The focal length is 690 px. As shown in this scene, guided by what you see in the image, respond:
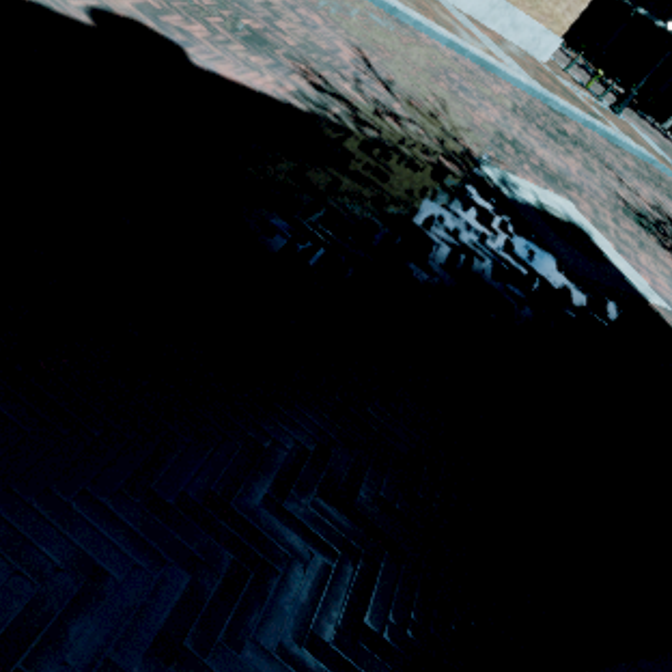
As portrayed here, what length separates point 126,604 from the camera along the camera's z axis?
201 centimetres

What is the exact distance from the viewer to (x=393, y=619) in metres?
2.59

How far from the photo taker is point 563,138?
13551mm

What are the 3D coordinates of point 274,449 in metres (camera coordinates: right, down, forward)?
(-0.26, 0.44, 2.81)

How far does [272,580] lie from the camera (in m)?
2.38

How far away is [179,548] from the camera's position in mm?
2236

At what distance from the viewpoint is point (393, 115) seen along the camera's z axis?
298 inches

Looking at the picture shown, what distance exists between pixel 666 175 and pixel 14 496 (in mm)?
20616

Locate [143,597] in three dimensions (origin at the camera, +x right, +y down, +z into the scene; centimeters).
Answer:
(-58, 76, 205)

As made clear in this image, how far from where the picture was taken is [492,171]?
828cm

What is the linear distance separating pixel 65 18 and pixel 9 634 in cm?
413

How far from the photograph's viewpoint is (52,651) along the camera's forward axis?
70.8 inches

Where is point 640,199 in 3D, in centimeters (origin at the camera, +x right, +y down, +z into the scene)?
(569, -266, 1348)

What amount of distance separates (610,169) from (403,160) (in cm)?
915

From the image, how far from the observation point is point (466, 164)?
783 centimetres
